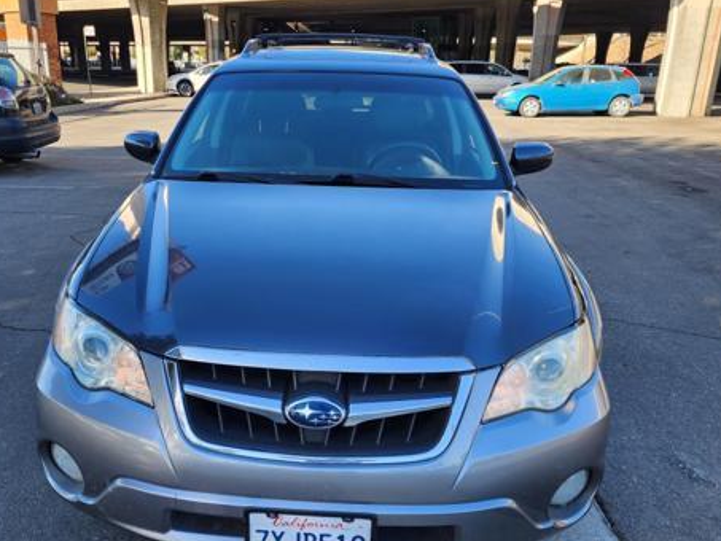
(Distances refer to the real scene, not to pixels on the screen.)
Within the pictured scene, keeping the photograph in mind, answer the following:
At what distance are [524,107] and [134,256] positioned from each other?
22.6m

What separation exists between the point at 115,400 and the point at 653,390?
9.82ft

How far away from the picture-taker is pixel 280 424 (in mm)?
1960

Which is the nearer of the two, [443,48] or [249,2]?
[249,2]

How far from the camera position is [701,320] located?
16.6 ft

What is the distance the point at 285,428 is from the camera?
6.46 ft

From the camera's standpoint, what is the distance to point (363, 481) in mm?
1902

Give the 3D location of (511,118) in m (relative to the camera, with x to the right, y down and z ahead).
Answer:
(4.75, -4.78, 23.14)

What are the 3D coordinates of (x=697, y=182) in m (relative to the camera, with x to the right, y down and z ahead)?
(4.95, -1.28, 10.89)

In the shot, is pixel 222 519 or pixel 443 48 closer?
pixel 222 519

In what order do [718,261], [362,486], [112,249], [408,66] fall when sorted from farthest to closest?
[718,261]
[408,66]
[112,249]
[362,486]

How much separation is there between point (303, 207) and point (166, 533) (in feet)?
4.63

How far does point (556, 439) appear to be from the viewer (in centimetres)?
206

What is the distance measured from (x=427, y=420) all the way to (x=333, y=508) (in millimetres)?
360

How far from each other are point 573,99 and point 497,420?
23100 millimetres

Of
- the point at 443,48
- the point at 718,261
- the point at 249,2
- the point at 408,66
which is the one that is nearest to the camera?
the point at 408,66

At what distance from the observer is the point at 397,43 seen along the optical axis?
537 centimetres

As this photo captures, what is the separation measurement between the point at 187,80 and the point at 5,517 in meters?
31.4

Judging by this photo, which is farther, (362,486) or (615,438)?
(615,438)

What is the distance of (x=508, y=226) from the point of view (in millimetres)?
2836

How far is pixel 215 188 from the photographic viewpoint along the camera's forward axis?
309cm

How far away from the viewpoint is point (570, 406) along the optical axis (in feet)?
7.05

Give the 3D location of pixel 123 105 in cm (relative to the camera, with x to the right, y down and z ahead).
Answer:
(-873, -604, 2586)
